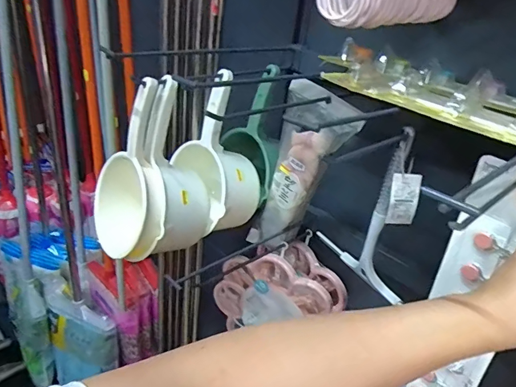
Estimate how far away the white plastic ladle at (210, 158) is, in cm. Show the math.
Edges: (211, 90), (252, 217)
True span across the line of sight ≈ 22.5 cm
Span in pixels = √((252 − 211)² + (217 − 90)²) = 133 px
Focal length ≈ 420 px
Depth = focal length × true span / span in pixels = 420 × 22.5 / 133 = 71.1 cm
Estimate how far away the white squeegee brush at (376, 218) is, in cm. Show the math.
Edges: (408, 126), (394, 305)
True span across the line of sight ≈ 23.8 cm
Span in pixels = √((408 − 394)² + (305 − 126)²) = 180 px
Depth = focal length × true span / span in pixels = 420 × 23.8 / 180 = 55.5 cm
